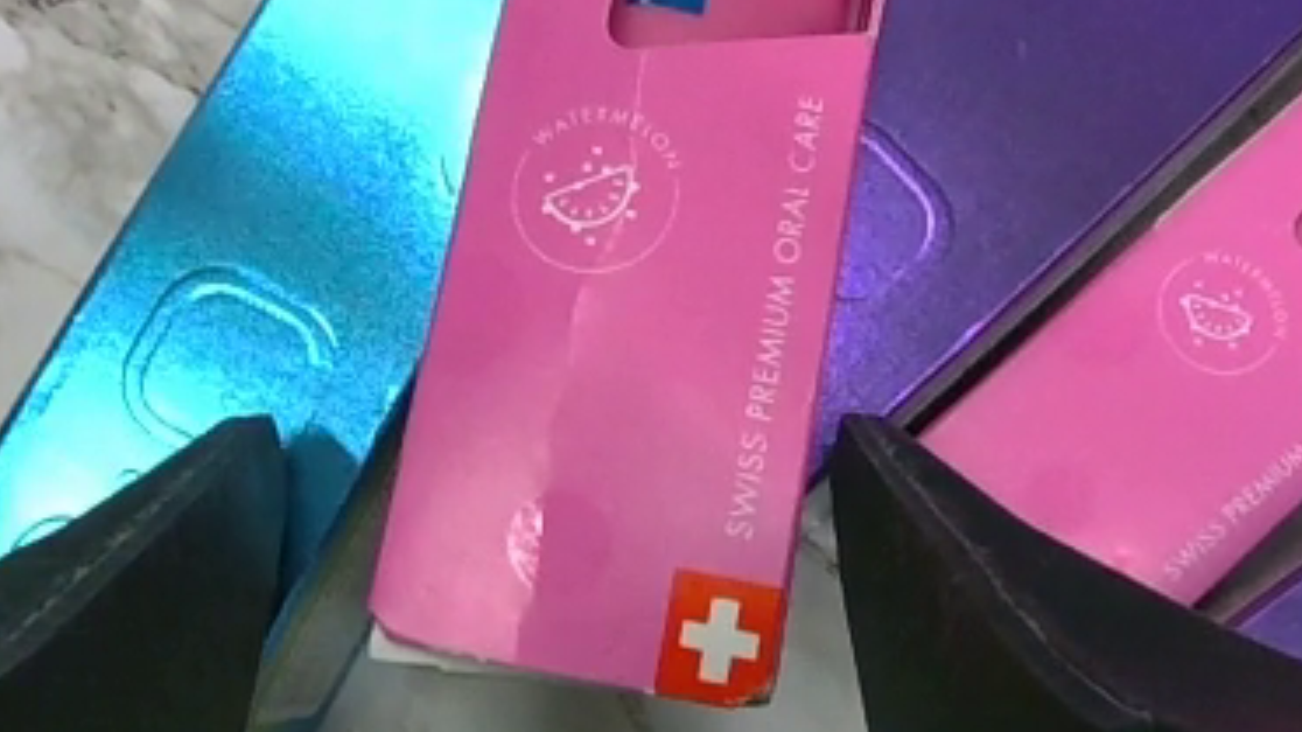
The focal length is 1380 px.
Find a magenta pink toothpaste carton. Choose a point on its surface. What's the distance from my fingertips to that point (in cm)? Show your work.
Where the fingertips would meet: pixel (551, 456), depth ≈ 14.9 cm
Magenta pink toothpaste carton: pixel (593, 513), depth ≈ 11.8 cm
Ahead = object depth − fingertip depth = 11.8 − 14.9 = -3.1 cm
Right of the fingertips ≈ 0.5 cm
Down from the fingertips ≈ 0.1 cm
Distance = √(ahead² + right² + down²) = √((-3.1)² + 0.5² + 0.1²) = 3.1 cm
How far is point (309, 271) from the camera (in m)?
0.157
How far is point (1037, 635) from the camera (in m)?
0.087
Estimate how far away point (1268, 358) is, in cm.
16.8
